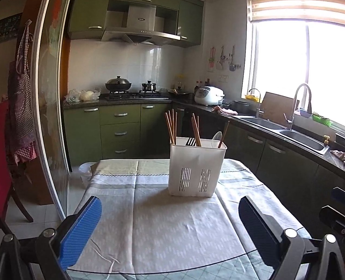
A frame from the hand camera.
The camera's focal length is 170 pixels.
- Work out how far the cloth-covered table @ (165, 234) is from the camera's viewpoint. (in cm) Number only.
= 32.6
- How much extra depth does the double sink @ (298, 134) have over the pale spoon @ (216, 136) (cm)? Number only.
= 63.7
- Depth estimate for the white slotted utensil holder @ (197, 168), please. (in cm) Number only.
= 42.7
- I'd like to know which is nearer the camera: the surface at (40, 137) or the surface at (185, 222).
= surface at (185, 222)
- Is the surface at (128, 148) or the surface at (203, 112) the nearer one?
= surface at (203, 112)
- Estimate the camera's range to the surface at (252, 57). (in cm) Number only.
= 164.1
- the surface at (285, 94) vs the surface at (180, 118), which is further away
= surface at (180, 118)
